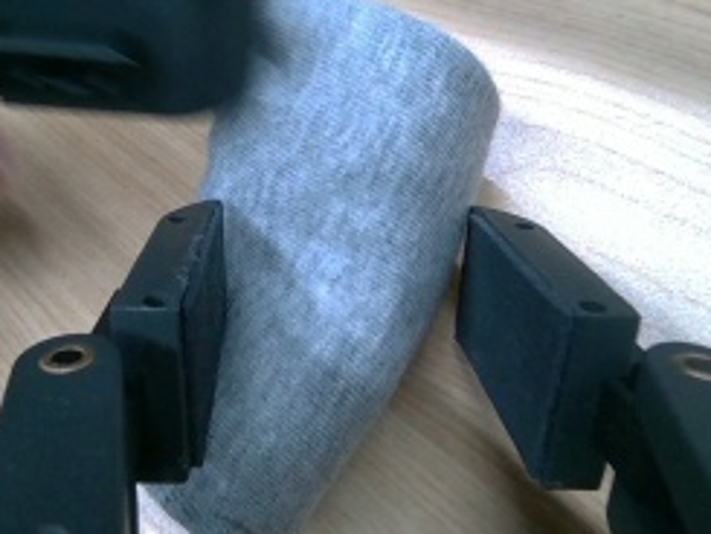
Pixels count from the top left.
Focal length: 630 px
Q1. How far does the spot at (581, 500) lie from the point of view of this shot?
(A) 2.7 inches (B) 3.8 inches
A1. B

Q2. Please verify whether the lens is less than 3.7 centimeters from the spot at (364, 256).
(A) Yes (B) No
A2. B

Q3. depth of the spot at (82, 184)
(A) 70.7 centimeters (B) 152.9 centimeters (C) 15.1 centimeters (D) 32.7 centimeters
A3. C

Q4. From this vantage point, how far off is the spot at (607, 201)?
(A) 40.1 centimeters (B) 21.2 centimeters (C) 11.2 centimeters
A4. C

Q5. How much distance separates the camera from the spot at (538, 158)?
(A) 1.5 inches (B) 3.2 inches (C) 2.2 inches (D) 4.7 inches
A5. D

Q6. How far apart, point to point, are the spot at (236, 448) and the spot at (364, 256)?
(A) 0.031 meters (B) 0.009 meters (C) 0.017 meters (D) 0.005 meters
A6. A

